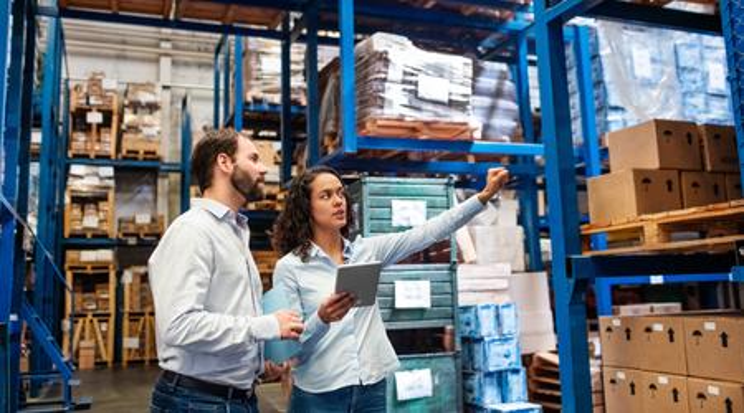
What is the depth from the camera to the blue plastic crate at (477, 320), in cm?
583.6
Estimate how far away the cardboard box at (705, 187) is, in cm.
381.8
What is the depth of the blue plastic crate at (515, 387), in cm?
580.7
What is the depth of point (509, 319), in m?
5.898
